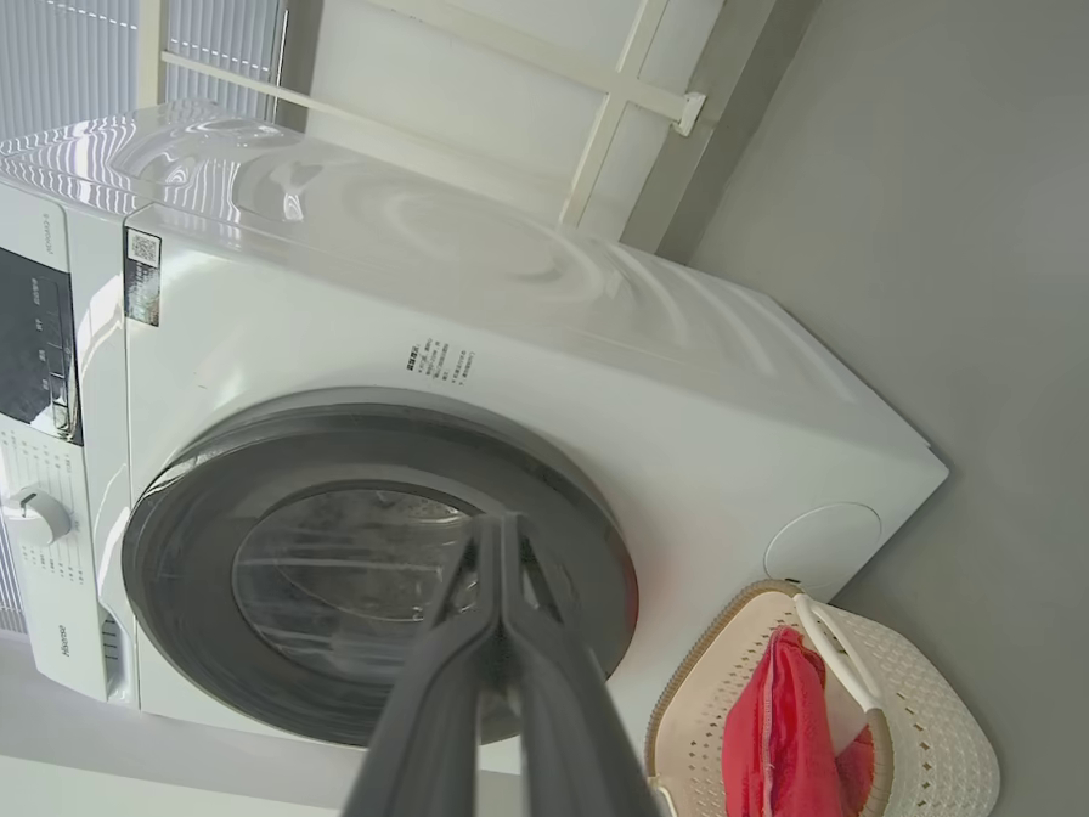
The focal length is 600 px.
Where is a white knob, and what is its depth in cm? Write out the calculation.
Location: (35, 517)
Endpoints: (13, 494), (56, 537)
Apparent size = √((56 − 13)² + (537 − 494)²) = 61 px
Actual size ≈ 5.2 cm
Depth = focal length × actual size ÷ apparent size = 600 × 5.2 ÷ 61 = 51.1 cm
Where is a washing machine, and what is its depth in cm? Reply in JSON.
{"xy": [316, 359], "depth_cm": 45.4}
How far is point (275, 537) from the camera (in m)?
0.547
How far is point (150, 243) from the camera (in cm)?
40.7
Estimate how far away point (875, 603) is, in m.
0.601
